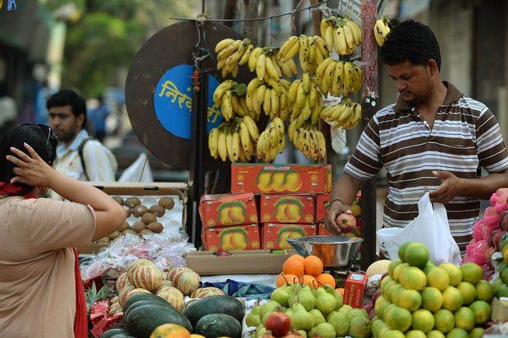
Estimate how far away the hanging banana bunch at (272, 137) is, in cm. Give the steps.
Edge pixels: (284, 123), (257, 158)
Physical size ≈ 32.5 cm
Apparent size = √((284 - 257)² + (158 - 123)²) = 44 px
Focal length ≈ 1440 px
Depth = focal length × physical size / apparent size = 1440 × 32.5 / 44 = 1063.6 cm
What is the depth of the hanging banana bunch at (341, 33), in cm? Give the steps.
Edge pixels: (321, 36), (361, 36)
Physical size ≈ 28.3 cm
Apparent size = 361 - 321 = 40 px
Depth = focal length × physical size / apparent size = 1440 × 28.3 / 40 = 1018.8 cm
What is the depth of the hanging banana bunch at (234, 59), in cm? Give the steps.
Edge pixels: (214, 48), (254, 48)
Physical size ≈ 29.6 cm
Apparent size = 254 - 214 = 40 px
Depth = focal length × physical size / apparent size = 1440 × 29.6 / 40 = 1065.6 cm
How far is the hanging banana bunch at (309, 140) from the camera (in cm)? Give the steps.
Edge pixels: (290, 123), (326, 156)
Physical size ≈ 35.1 cm
Apparent size = √((326 - 290)² + (156 - 123)²) = 49 px
Depth = focal length × physical size / apparent size = 1440 × 35.1 / 49 = 1031.5 cm
